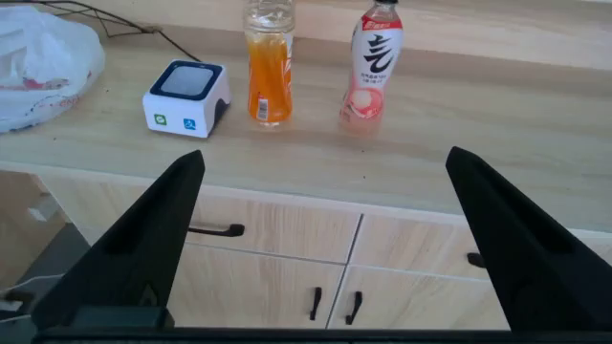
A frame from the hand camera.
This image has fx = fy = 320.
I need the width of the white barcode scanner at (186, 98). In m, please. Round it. A gripper closing on the white barcode scanner at (186, 98) needs an opening of about 0.12 metres.
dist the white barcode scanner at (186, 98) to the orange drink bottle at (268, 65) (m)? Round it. The white barcode scanner at (186, 98) and the orange drink bottle at (268, 65) sit about 0.13 metres from each other.
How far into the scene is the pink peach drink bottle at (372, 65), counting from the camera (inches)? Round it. Along the camera's viewing axis, the pink peach drink bottle at (372, 65) is 16 inches out.
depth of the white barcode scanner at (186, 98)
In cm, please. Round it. The distance from the camera to the white barcode scanner at (186, 98) is 44 centimetres.
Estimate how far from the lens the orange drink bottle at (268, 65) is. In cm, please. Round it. From the viewpoint of this photo, the orange drink bottle at (268, 65) is 42 centimetres away.
